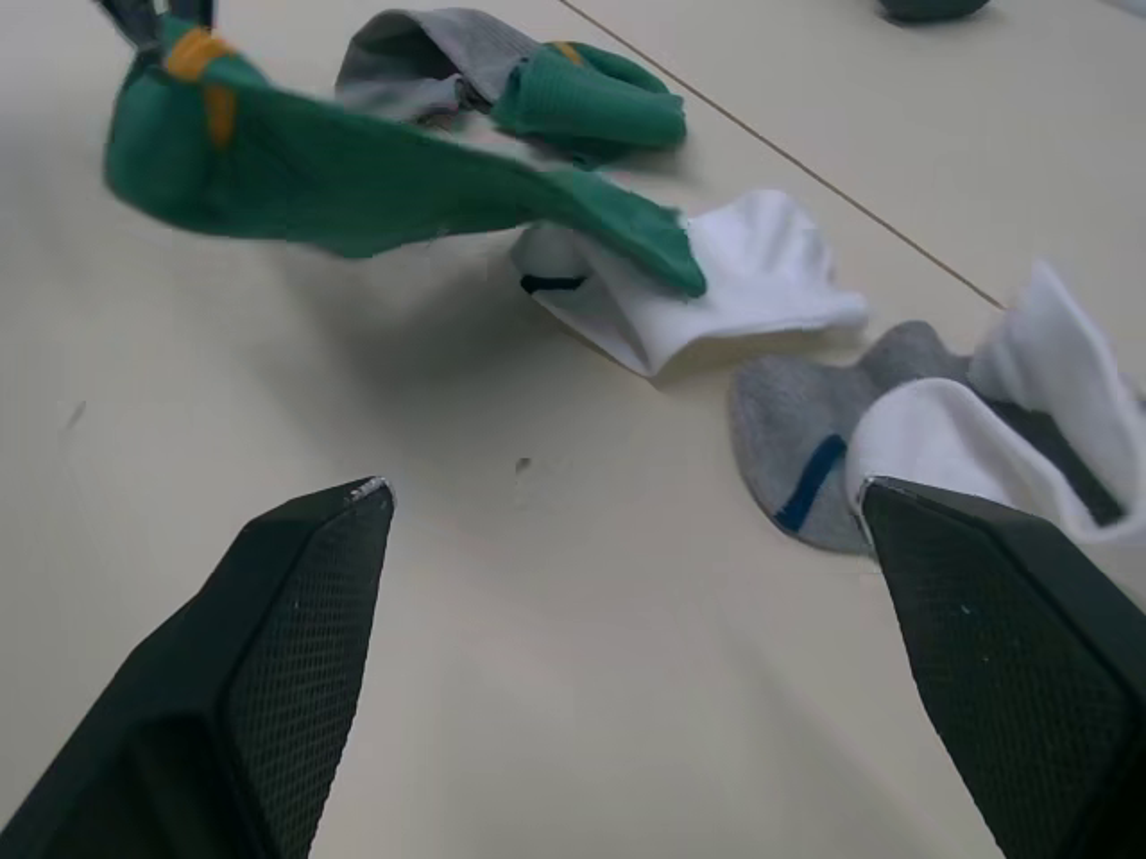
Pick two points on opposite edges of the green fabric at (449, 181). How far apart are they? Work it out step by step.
Real size ≈ 19.4 cm
Edge pixels: (111, 127), (677, 218)
Size in the image = sqrt((677 - 111)^2 + (218 - 127)^2) = 573 px
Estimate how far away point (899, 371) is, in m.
0.248
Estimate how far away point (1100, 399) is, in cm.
20.8
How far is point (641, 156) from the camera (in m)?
0.361
